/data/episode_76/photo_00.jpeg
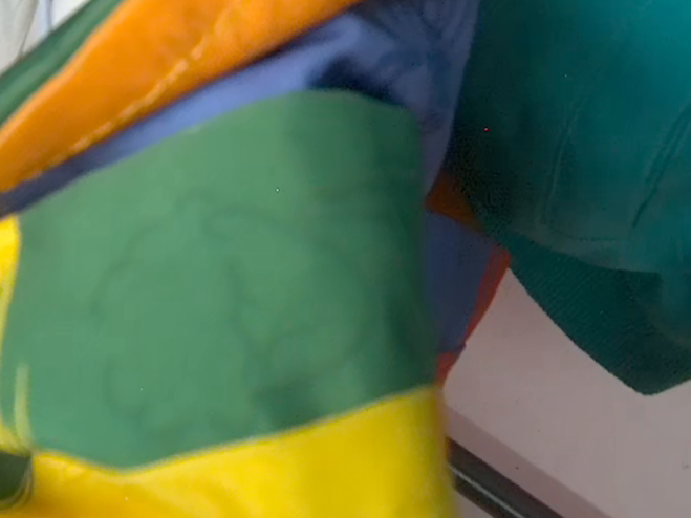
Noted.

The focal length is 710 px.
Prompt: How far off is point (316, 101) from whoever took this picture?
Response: 71 mm.

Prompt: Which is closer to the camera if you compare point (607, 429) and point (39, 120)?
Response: Point (39, 120).

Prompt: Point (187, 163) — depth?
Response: 72 mm.

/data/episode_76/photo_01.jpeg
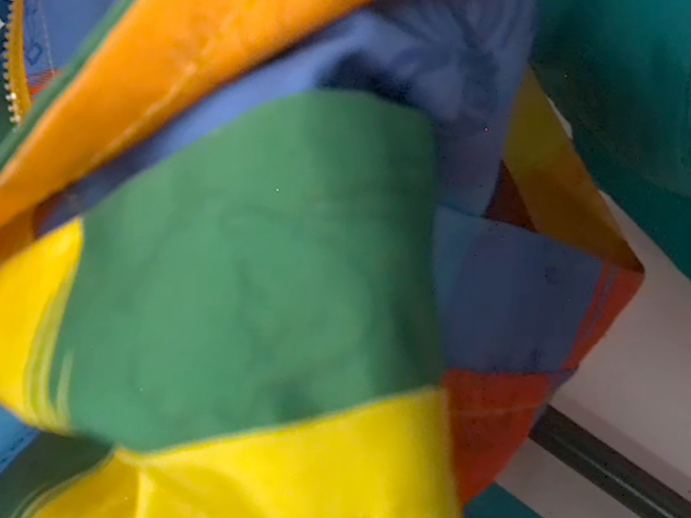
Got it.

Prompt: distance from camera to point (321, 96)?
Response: 74 mm.

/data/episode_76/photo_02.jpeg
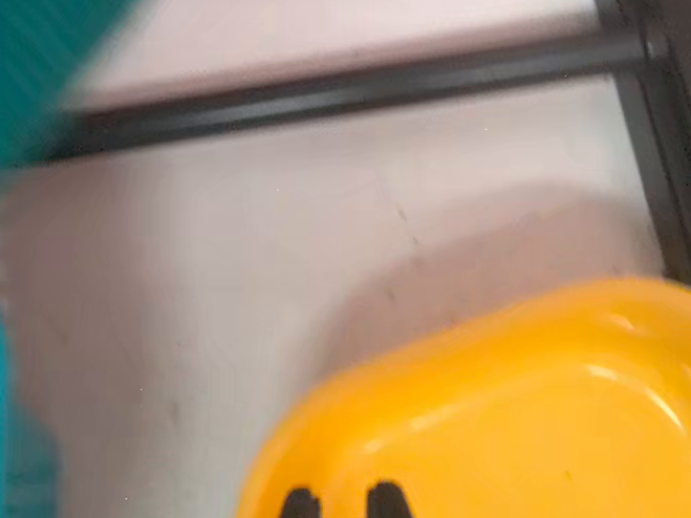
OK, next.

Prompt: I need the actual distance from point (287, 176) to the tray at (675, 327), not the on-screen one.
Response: 153 mm.

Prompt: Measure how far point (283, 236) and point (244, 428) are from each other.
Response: 69 mm.

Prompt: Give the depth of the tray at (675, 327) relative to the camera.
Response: 216 mm.

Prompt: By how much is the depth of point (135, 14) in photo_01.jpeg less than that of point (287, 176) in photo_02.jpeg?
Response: 222 mm.

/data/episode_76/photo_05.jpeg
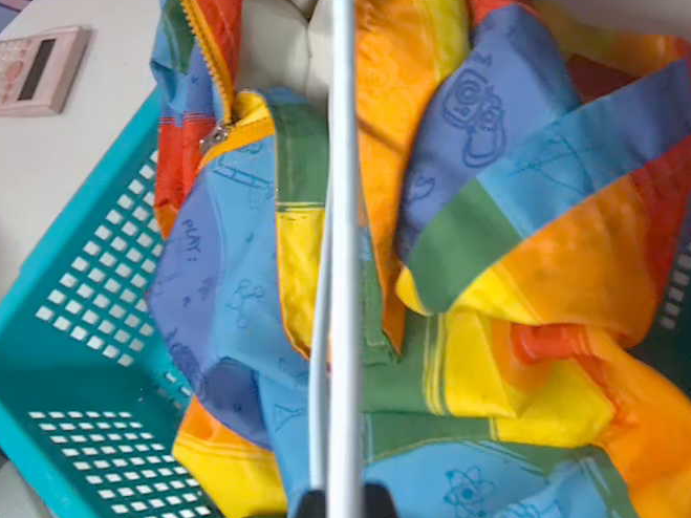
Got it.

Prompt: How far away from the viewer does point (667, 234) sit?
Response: 238 mm.

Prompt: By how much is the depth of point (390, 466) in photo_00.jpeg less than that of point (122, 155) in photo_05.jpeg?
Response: 349 mm.

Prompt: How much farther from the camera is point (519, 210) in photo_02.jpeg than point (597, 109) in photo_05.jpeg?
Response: 56 mm.

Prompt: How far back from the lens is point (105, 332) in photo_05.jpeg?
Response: 449 mm.

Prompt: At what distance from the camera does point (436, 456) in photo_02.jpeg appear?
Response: 261 mm.

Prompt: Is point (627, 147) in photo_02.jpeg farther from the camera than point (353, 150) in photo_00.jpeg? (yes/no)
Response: Yes.

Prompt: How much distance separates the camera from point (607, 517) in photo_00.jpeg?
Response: 422 mm.

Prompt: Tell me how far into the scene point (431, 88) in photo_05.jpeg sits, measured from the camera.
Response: 253 mm.

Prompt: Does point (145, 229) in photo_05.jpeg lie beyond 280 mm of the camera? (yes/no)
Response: Yes.

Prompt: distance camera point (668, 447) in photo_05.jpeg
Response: 213 mm.

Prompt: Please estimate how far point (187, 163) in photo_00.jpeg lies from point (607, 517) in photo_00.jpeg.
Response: 410 mm.

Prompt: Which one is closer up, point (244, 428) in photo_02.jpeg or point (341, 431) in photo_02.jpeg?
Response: Point (341, 431) in photo_02.jpeg.

